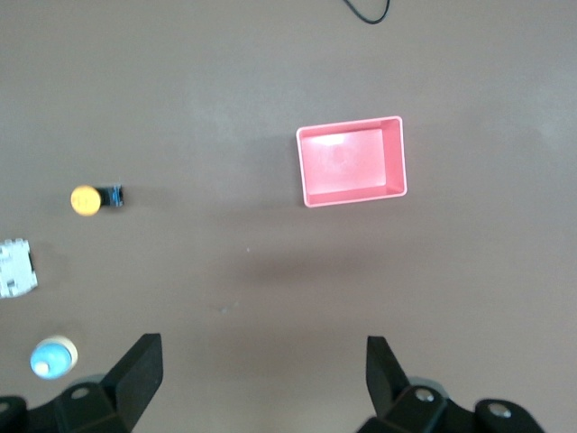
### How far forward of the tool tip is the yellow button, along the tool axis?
31.7 centimeters

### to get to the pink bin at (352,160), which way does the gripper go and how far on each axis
right: 10.9 centimeters, up: 10.5 centimeters, forward: 38.9 centimeters

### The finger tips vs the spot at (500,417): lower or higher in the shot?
higher

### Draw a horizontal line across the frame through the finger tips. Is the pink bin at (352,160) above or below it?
above

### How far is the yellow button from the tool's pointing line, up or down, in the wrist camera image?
up: 5.0 centimeters

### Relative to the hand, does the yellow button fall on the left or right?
left

